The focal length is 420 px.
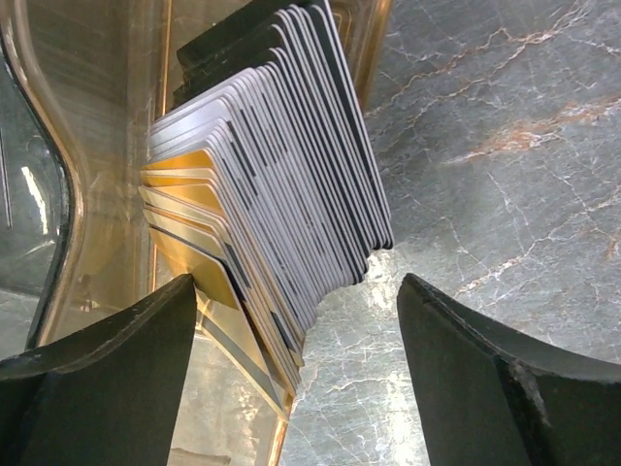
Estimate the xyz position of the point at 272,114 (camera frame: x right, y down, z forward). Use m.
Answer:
(-0.010, -0.030, 0.106)

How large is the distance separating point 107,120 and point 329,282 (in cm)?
10.4

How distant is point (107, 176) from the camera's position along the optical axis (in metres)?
0.16

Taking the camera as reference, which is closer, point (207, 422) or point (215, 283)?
point (215, 283)

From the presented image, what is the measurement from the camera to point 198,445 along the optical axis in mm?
228

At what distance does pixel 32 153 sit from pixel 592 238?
0.740ft

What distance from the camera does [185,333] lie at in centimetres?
13.2

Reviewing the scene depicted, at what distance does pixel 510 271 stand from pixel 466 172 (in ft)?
0.15

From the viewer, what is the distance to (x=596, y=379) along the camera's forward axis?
51 millimetres

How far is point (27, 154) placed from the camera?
17.0 centimetres

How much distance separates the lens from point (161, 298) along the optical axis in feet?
0.38

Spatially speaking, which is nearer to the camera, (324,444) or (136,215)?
(136,215)

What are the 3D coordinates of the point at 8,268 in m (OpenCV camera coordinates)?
(-0.143, 0.017, 0.194)

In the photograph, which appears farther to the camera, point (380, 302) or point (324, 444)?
point (324, 444)

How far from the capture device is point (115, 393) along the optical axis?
0.274 feet

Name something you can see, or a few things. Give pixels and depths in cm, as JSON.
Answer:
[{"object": "credit cards", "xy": [261, 175], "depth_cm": 10.9}]

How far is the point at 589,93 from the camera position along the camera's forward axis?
14.2cm

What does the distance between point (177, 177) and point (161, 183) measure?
0.01 metres
